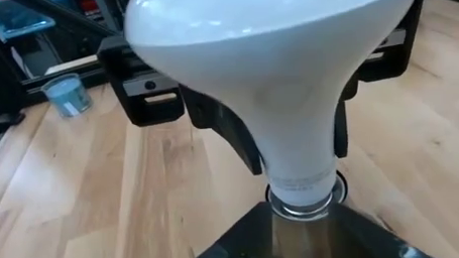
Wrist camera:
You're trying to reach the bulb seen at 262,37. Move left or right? left
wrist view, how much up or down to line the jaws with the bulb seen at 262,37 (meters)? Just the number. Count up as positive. 0.055
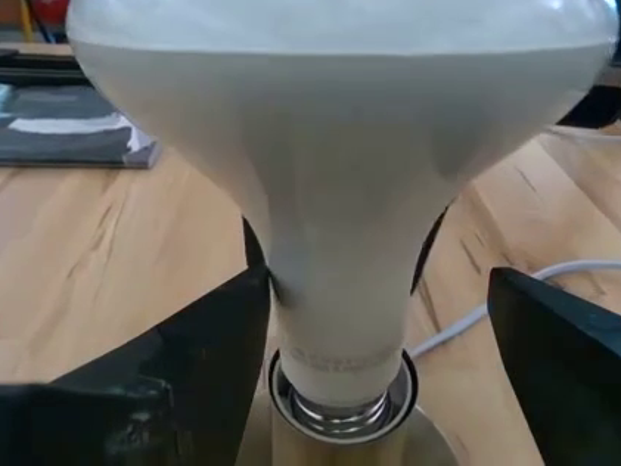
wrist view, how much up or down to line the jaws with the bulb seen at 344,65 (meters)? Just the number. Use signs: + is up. 0.051
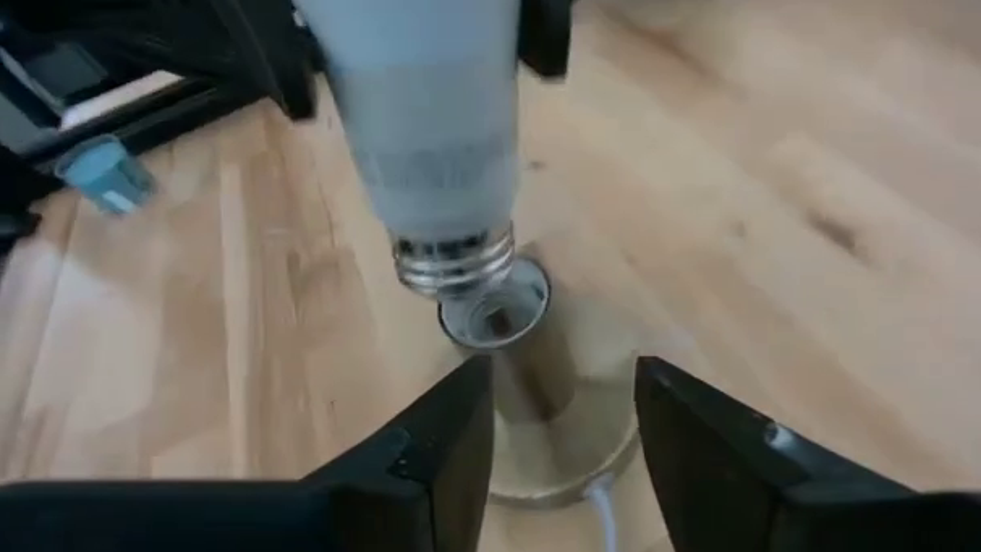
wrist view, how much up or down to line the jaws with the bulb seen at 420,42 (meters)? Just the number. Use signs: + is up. 0.061
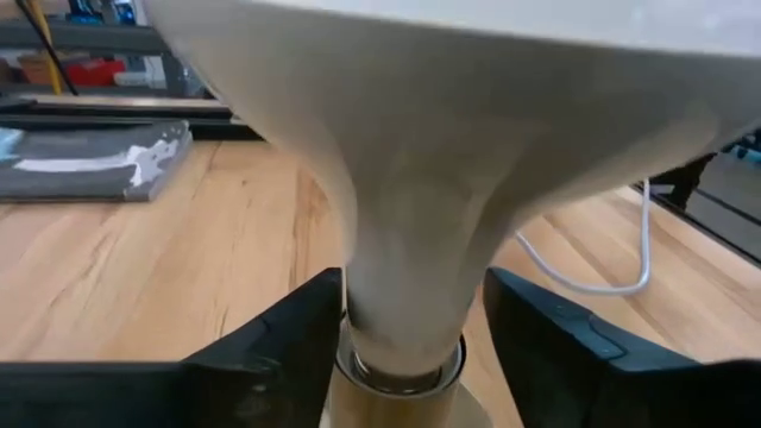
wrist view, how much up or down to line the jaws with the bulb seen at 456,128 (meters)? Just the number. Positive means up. 0.049
